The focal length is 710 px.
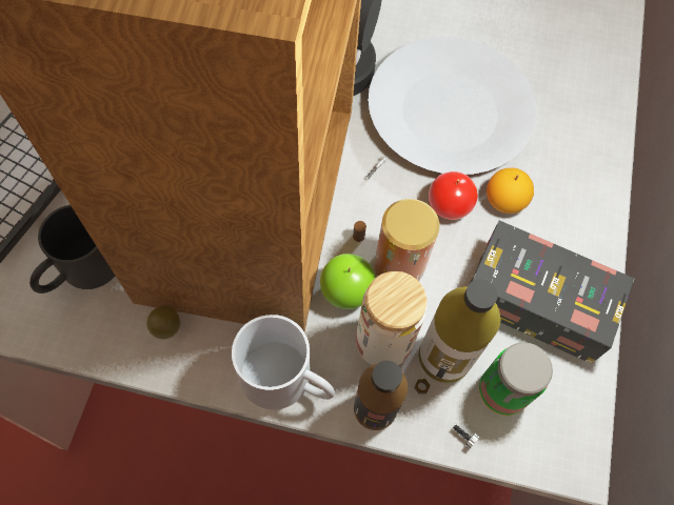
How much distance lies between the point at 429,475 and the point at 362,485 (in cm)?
16.1

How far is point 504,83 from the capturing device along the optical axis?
103.3 cm

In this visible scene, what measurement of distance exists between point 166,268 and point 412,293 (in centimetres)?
26.1

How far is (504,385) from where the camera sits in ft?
2.504

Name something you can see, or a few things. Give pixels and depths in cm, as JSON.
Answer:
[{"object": "jar", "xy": [391, 318], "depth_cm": 73.3}, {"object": "bottle", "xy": [379, 395], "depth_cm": 72.0}, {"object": "box", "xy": [554, 291], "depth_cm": 83.9}]

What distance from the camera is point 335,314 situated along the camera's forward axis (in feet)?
2.913

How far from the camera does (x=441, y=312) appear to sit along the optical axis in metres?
0.732

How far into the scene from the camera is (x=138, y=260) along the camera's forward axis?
751 millimetres

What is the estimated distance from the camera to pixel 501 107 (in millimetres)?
1022

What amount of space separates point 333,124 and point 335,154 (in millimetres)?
48

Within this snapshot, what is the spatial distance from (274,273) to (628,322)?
724 millimetres

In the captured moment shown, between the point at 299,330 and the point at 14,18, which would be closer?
the point at 14,18

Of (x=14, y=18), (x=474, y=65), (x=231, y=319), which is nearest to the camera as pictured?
(x=14, y=18)

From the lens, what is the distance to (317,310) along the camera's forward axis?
88.9cm

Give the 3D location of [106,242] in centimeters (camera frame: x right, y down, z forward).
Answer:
(-23.3, -1.0, 72.2)

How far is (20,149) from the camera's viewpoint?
0.958m

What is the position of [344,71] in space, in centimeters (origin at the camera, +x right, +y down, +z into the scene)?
(1.0, -23.4, 91.6)

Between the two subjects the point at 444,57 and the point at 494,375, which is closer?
the point at 494,375
